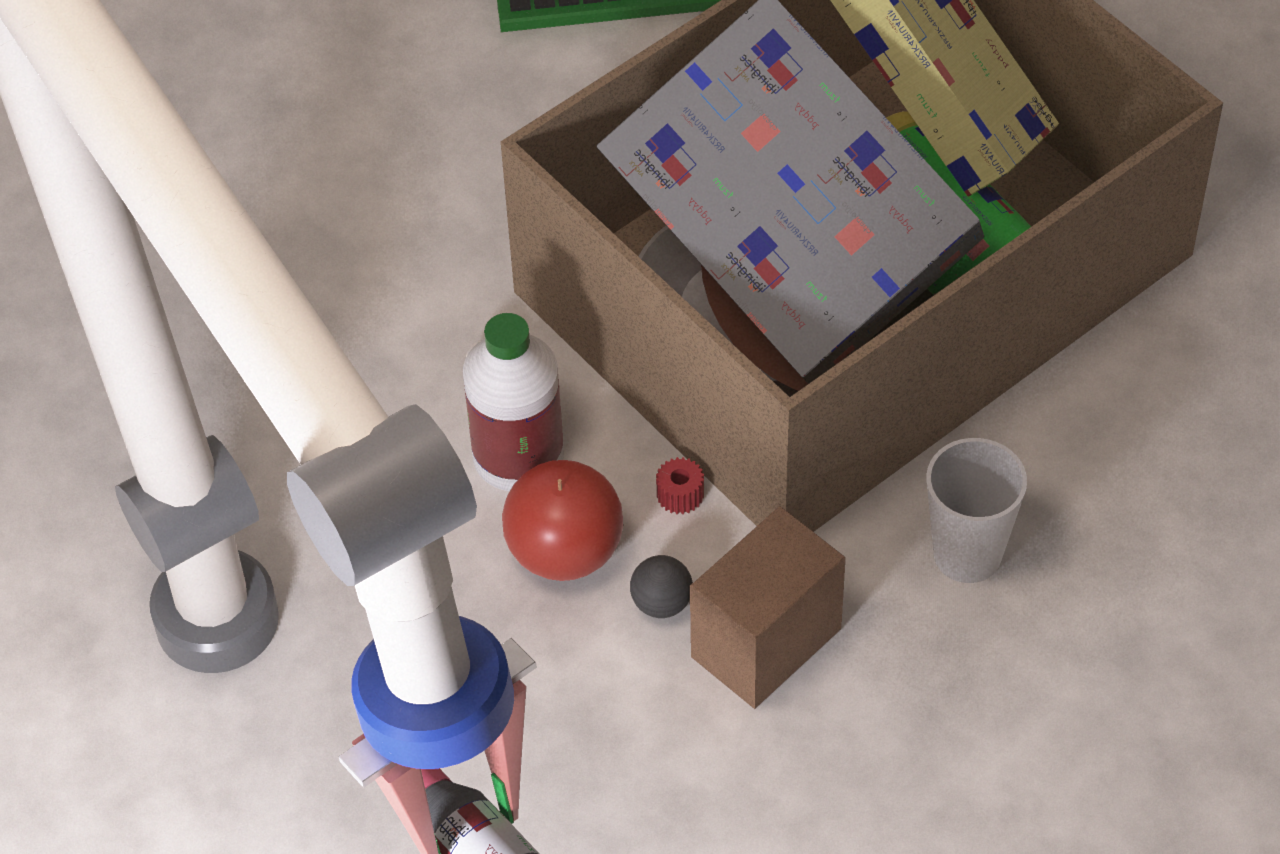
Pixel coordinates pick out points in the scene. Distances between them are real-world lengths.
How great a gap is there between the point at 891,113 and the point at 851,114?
11.05 inches

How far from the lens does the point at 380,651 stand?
1569 mm

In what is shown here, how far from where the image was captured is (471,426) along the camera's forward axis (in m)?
2.123

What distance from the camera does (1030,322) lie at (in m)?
2.148

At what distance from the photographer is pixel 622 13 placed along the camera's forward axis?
7.883 feet

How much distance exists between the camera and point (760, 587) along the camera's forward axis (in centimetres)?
199.8

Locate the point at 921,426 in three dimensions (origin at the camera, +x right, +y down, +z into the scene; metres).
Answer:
(0.196, 0.000, 2.138)

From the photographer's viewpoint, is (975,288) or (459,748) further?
(975,288)

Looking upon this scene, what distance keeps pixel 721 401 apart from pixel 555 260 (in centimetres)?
18.0

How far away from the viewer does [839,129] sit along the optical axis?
2071 millimetres

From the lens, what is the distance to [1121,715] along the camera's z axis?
2043mm

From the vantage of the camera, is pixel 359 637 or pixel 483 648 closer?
pixel 483 648

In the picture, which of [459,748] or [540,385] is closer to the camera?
[459,748]

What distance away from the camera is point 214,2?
243.1cm

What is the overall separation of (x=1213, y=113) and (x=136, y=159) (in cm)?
87.1

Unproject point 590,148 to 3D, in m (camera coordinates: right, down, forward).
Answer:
(-0.035, -0.198, 2.188)

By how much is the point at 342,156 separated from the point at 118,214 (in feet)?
1.846
